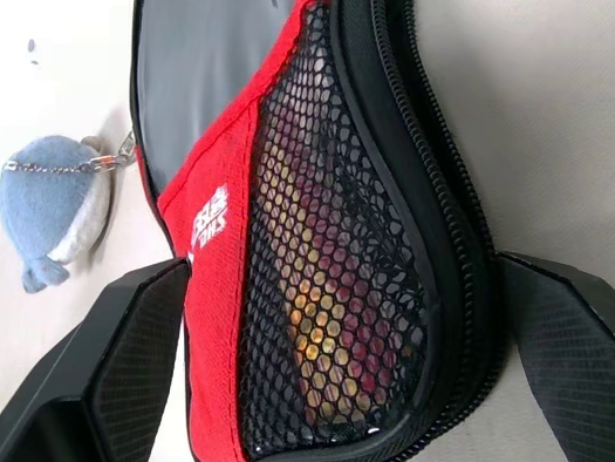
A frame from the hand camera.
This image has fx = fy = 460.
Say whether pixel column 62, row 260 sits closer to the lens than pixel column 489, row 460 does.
no
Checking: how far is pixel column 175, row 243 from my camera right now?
roughly 7.1 inches
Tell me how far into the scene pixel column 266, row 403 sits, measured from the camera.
roughly 4.6 inches
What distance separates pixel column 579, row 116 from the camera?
roughly 3.9 inches
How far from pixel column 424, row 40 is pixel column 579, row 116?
roughly 1.9 inches
